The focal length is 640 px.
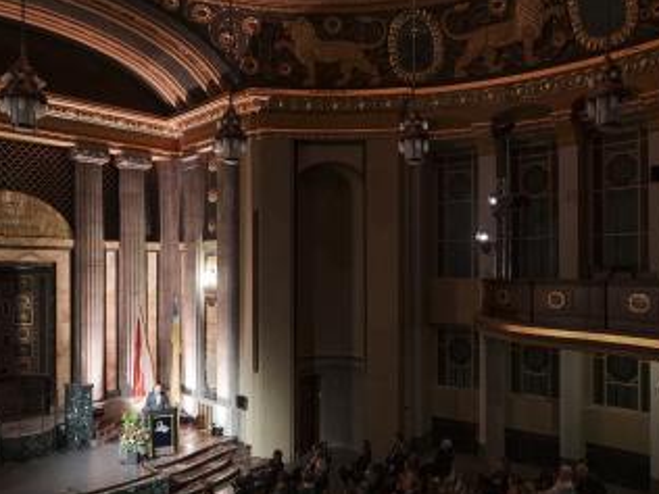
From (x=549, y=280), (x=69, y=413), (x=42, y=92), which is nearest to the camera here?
(x=42, y=92)

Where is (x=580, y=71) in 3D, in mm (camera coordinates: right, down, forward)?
(5256, -3632, 13454)

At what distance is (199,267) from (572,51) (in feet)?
33.5

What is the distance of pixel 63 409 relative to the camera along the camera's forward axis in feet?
47.9

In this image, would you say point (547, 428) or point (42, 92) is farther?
point (547, 428)

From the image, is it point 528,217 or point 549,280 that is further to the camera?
point 528,217

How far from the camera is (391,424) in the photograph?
15180mm

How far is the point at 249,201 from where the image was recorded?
15123 millimetres

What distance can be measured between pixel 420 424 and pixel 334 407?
221cm

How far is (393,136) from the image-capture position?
15.5 meters

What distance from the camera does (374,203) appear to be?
15539 mm

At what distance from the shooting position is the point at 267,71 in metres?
15.4

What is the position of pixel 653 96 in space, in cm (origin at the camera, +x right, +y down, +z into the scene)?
(625, -287, 1235)

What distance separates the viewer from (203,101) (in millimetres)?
16253

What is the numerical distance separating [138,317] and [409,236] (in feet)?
23.6

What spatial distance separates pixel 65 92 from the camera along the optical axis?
52.0ft

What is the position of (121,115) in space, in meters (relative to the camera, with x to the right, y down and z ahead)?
(-5.26, -3.31, 16.57)

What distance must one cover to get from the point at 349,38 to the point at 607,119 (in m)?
8.92

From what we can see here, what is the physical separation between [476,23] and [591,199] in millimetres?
4798

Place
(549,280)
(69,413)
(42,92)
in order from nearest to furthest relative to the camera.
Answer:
(42,92) → (549,280) → (69,413)

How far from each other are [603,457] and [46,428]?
1203cm

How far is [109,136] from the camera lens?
1653cm
